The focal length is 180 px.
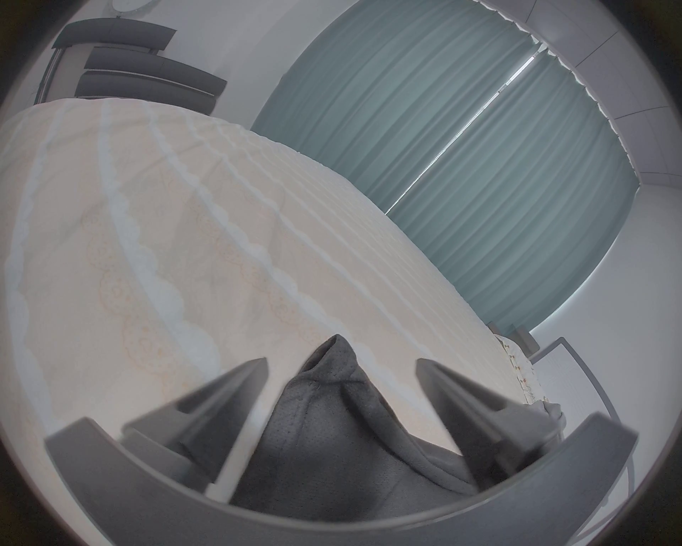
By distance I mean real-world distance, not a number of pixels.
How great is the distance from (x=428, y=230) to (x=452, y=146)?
2.170ft

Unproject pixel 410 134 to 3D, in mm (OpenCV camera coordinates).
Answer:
(529, -1032, 1119)

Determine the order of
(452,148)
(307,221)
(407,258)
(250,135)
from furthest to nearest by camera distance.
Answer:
(452,148) → (407,258) → (250,135) → (307,221)

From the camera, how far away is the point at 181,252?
89mm

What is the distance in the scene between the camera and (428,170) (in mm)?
1168

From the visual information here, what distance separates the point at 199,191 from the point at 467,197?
5.022 feet

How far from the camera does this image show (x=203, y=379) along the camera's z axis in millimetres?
60

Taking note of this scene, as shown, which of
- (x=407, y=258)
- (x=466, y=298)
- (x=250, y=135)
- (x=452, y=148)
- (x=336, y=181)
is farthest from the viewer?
(x=466, y=298)

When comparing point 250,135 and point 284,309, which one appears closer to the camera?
point 284,309

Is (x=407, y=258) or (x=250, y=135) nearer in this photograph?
(x=250, y=135)

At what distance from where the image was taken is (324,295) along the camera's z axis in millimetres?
154

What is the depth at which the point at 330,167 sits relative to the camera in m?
1.416

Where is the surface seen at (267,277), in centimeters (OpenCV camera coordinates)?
(-5.2, 0.3, 12.6)

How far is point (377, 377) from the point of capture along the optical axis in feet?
0.414

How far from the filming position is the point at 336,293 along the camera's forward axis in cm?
16.9

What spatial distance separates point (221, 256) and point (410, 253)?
0.639m

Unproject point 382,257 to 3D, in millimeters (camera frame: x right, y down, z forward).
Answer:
(81, -30, 346)

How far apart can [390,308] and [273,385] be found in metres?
0.171

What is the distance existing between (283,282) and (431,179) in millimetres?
1446

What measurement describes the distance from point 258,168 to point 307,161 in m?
0.437

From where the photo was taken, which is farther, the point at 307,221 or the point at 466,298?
the point at 466,298

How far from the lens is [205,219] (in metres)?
0.118

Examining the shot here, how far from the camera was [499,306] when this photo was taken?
1.266m
